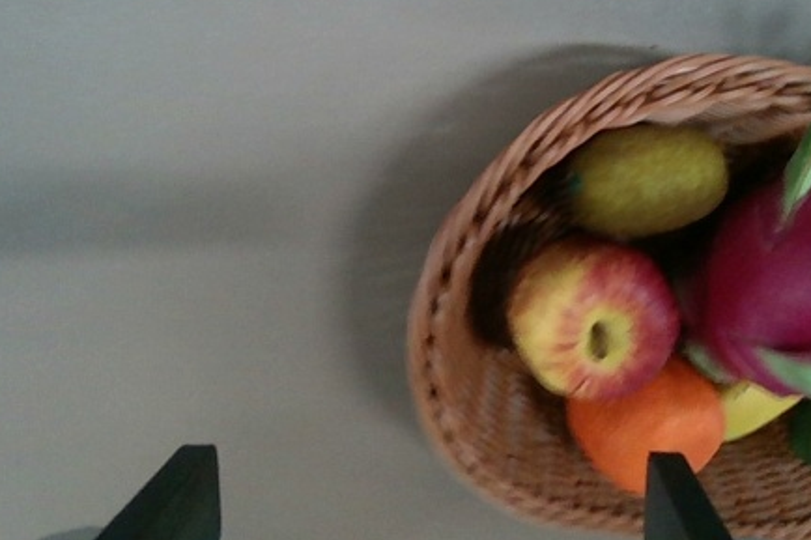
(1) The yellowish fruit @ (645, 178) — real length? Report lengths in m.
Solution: 0.064 meters
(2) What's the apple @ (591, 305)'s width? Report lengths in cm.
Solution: 6.8 centimeters
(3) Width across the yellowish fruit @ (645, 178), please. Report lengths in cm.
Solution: 4.5 centimeters
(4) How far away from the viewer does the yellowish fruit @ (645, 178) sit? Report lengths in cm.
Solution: 28.6 centimeters
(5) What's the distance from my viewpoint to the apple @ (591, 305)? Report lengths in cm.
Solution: 29.6 centimeters
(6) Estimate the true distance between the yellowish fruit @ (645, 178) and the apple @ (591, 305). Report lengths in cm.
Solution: 5.6 centimeters
